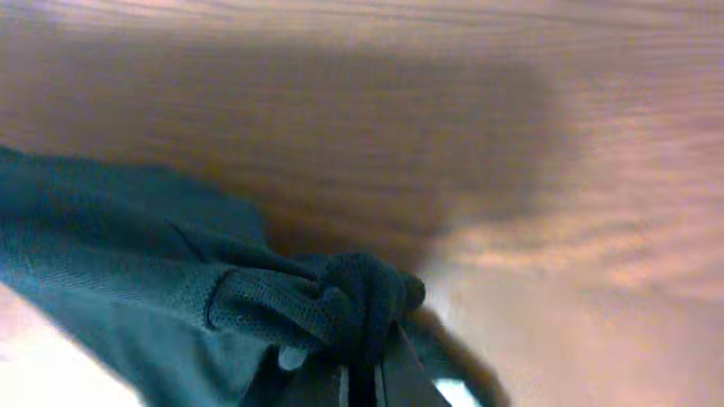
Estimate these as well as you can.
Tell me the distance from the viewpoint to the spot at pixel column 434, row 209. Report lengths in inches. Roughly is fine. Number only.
11
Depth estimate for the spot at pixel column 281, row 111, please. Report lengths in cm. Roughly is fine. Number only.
32
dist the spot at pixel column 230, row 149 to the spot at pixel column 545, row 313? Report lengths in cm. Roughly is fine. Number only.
29
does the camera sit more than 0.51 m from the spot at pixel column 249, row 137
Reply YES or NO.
NO
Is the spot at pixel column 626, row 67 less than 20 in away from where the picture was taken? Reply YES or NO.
YES
